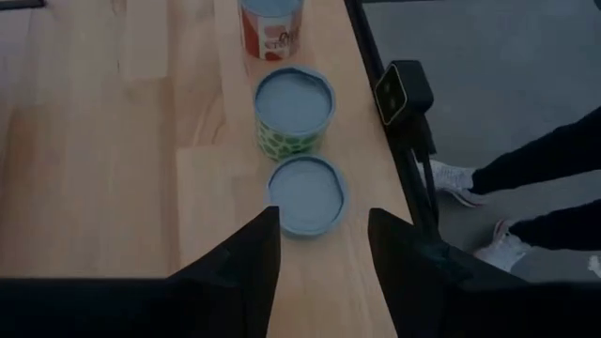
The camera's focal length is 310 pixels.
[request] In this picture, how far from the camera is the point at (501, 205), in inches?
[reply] ~45.7 in
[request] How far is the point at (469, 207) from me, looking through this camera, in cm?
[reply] ~115.0 cm
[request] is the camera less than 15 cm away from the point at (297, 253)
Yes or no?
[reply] no
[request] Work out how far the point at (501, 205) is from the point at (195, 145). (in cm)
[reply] ~124.9 cm
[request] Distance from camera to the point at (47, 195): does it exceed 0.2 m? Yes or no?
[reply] yes
